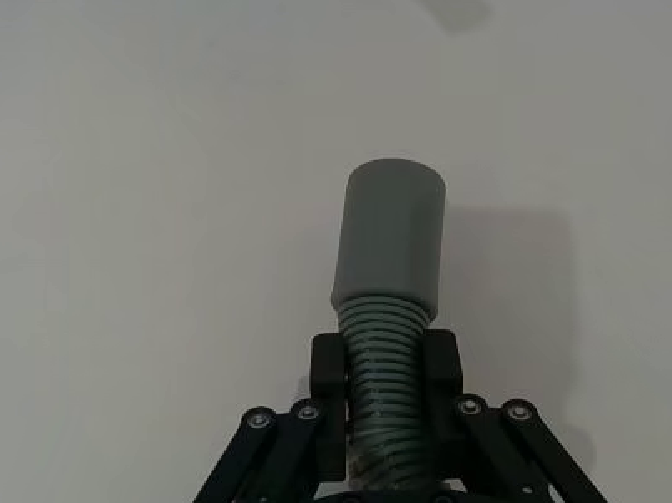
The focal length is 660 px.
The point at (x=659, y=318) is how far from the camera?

About 7.3 in.

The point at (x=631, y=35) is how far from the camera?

About 9.4 in.

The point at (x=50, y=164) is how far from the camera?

About 9.1 in.

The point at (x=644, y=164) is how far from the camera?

About 8.3 in.

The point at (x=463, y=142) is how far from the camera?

About 8.7 in.

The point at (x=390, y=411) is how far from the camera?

About 6.1 in.

